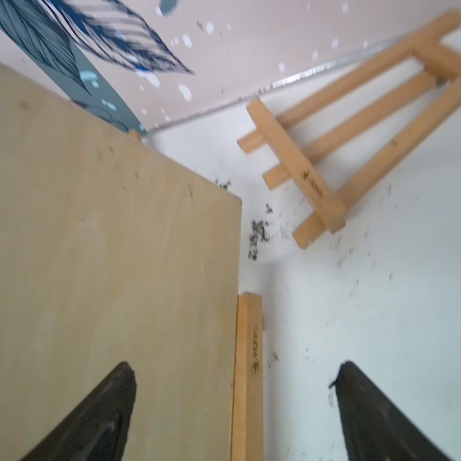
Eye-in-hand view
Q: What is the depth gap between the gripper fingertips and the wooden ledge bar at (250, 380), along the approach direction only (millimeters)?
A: 71
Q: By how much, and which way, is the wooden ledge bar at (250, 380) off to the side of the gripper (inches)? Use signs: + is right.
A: 0.4
